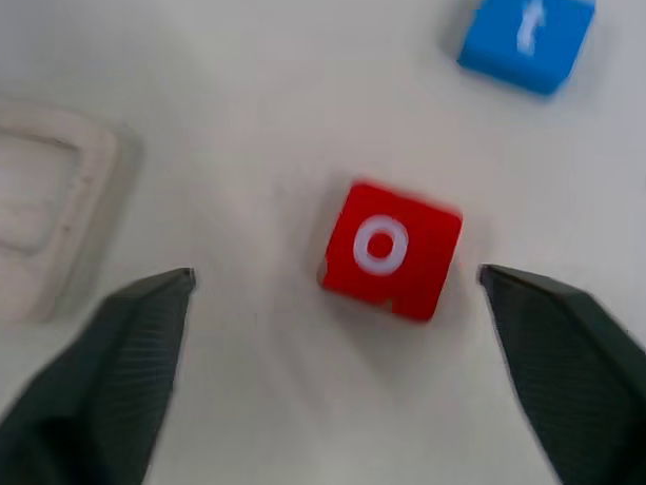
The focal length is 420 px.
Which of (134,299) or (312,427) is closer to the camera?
(134,299)

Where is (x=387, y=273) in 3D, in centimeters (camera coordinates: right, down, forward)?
(1.7, 0.8, 11.3)

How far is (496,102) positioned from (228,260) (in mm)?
101

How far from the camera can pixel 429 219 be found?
0.115 metres

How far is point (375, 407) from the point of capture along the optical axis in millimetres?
118

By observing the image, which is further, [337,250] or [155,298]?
[337,250]

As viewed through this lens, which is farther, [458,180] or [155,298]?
[458,180]

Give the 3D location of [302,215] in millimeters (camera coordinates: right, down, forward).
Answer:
(-6, -8, 131)

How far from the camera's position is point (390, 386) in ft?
0.389

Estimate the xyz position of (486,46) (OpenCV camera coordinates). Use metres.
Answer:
(0.050, -0.059, 0.126)

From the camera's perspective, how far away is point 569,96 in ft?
0.448

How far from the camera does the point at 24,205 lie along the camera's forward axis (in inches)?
4.86

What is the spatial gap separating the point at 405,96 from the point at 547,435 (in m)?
0.106

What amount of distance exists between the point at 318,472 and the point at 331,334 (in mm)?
39

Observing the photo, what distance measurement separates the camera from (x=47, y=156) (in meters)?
0.128

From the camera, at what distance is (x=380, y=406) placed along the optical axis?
0.387 ft

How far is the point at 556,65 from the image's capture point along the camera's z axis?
0.406 ft

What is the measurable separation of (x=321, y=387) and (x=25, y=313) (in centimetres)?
8.8

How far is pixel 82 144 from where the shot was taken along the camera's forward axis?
0.411 feet

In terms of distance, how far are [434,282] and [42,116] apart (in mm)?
129

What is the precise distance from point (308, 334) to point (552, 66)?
0.108 m
